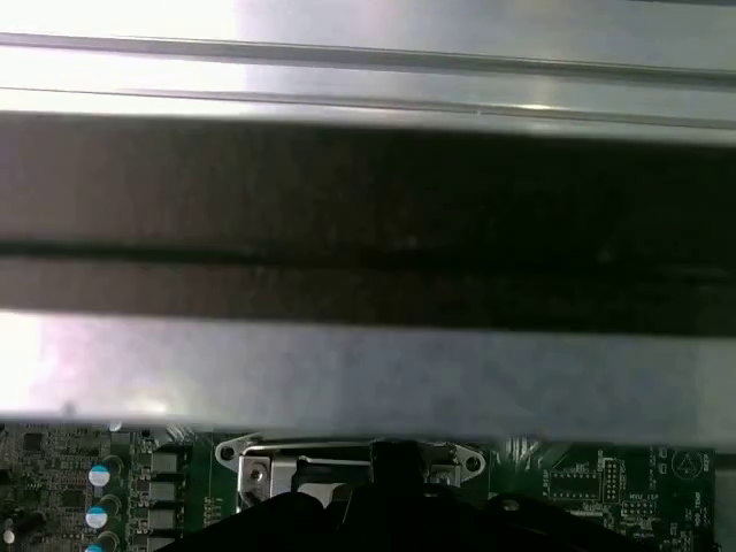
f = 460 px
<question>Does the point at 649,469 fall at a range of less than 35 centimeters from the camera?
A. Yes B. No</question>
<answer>A</answer>
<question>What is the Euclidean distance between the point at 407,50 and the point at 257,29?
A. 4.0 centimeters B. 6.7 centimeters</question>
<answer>B</answer>
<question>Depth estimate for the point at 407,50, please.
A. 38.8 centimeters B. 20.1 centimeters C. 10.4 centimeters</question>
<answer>B</answer>
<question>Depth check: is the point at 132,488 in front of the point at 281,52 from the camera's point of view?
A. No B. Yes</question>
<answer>B</answer>
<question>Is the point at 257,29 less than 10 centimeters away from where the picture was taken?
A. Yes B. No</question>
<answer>B</answer>
